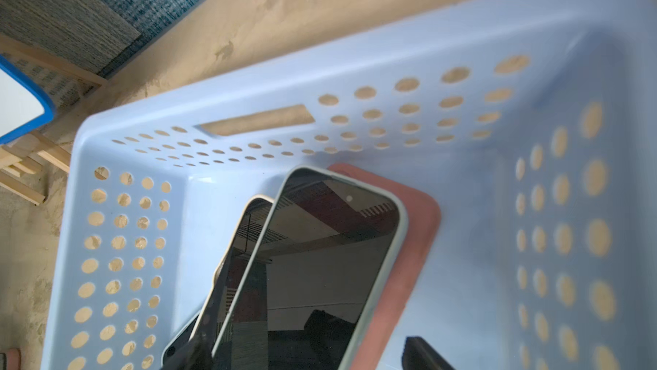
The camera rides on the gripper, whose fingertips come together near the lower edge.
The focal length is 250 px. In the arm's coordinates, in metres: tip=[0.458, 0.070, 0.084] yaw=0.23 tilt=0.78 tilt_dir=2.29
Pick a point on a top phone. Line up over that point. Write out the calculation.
Top phone: pixel (323, 280)
Where the gripper would land: (334, 333)
Offset right in the image ~ -0.007 m
Offset up in the image ~ 0.024 m
Image right, in the arm's axes = (cos(yaw), sin(yaw)) = (cos(0.23), sin(0.23)) = (0.974, 0.228)
Image up, in the arm's axes = (-sin(yaw), cos(yaw)) = (-0.228, 0.974)
Move = offset right * image right + offset up * image up = -0.007 * (0.974, 0.228) + 0.024 * (-0.228, 0.974) = (-0.012, 0.022) m
Target = tip + move = (0.458, 0.070) + (-0.012, 0.022) = (0.446, 0.092) m
Length of the move = sqrt((-0.012)**2 + 0.022**2) = 0.025 m
Lined up before moving (within 0.02 m)? 0.025 >= 0.02, so no
